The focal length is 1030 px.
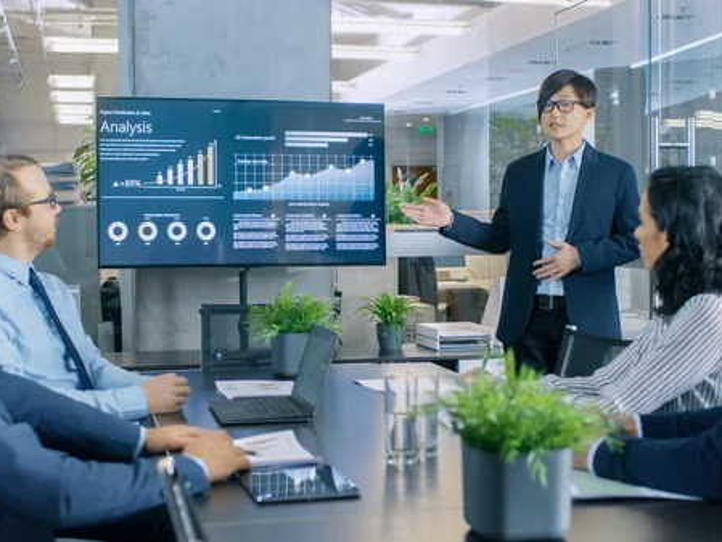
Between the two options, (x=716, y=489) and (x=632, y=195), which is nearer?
(x=716, y=489)

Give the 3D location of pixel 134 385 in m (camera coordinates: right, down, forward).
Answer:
(-0.62, 0.31, 2.86)

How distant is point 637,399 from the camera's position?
218cm

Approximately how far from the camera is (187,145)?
4.43 metres

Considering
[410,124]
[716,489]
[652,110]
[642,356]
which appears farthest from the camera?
[410,124]

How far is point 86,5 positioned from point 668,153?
3070 mm

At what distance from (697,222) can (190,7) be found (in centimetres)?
305

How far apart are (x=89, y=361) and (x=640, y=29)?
3249 millimetres

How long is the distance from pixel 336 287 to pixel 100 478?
3.58 m

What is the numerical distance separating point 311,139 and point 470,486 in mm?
3210

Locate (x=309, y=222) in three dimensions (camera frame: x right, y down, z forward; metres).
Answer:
(-0.23, -0.21, 4.57)

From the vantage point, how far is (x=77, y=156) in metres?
5.34

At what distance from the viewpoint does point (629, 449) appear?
5.79 ft

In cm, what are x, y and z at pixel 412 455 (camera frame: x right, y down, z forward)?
(10, 36, 201)

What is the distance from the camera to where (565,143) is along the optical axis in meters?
3.77

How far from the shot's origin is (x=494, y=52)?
25.7ft

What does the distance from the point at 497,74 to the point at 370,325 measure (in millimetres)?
3744

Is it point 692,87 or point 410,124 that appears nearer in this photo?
point 692,87

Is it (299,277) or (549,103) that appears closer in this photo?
(549,103)

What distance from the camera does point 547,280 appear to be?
3668mm

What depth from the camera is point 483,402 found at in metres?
1.43

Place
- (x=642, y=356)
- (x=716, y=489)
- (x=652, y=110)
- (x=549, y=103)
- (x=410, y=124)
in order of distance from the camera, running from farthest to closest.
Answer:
(x=410, y=124) → (x=652, y=110) → (x=549, y=103) → (x=642, y=356) → (x=716, y=489)

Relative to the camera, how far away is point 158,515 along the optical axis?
2164 millimetres
